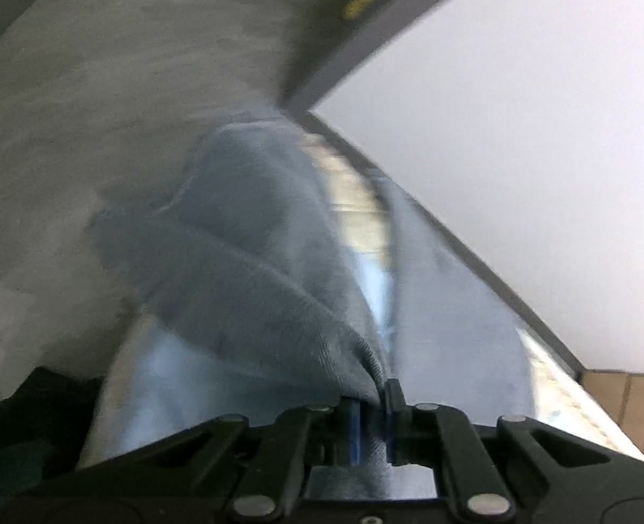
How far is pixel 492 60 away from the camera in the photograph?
51.3cm

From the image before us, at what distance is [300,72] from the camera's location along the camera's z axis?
39.67 inches

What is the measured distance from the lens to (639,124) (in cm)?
42.9

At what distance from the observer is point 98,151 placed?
0.755 m

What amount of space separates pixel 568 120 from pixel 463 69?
0.192m

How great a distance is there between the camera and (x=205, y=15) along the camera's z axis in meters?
0.895

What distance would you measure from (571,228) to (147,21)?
1.164 m

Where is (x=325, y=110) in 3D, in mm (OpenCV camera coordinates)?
(1, -346, 860)

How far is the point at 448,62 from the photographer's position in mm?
568

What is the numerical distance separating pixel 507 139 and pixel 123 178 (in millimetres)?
786

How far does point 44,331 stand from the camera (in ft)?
2.168

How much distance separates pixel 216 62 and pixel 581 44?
0.827m

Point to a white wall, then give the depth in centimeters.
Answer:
(601, 115), 46.9 centimeters

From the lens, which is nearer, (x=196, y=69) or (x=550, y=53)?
(x=550, y=53)

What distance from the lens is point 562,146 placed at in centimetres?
58.5

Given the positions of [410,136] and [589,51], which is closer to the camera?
[589,51]

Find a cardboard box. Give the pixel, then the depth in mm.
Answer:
(638,409), 1112 mm

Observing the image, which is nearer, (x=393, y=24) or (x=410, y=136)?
(x=393, y=24)

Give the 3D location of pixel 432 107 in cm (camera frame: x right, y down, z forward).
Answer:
(20.1, -29.8, 68.8)
